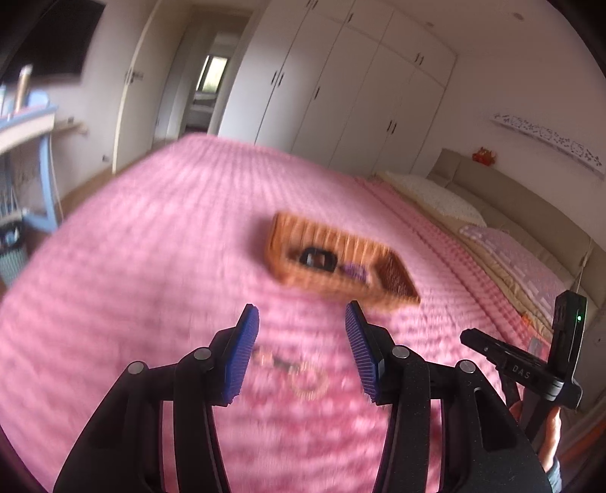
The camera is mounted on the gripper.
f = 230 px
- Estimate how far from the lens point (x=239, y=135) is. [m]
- Roughly 1.891 meters
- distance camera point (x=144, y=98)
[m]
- Roughly 1.600 meters
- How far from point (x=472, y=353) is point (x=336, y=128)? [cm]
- Roughly 216.5 centimeters
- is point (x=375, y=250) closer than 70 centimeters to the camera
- Yes
